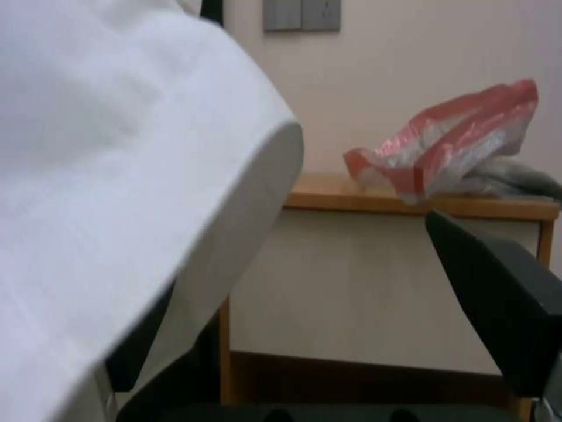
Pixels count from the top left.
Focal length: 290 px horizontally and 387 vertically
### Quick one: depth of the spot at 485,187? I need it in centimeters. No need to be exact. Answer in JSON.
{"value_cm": 33}

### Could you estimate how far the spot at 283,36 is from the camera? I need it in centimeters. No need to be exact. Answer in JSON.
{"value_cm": 65}

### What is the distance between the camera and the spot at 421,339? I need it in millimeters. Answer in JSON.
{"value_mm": 350}

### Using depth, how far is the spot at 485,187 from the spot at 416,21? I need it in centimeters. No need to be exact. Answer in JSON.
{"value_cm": 40}

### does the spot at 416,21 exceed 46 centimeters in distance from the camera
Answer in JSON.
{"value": true}

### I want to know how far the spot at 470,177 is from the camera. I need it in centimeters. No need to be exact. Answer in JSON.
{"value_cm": 32}

